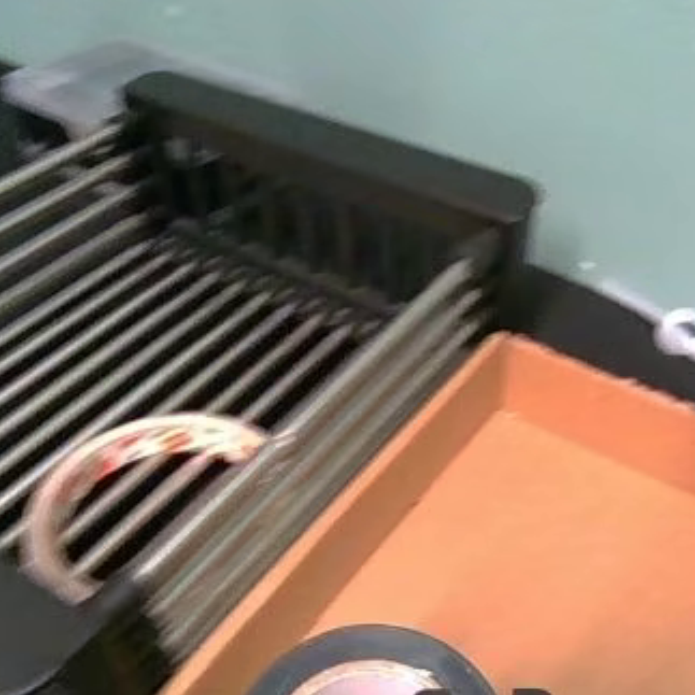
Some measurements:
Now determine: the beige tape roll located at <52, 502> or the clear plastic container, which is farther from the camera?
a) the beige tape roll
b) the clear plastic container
b
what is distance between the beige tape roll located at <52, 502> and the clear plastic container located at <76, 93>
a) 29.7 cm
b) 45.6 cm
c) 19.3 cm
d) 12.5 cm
a
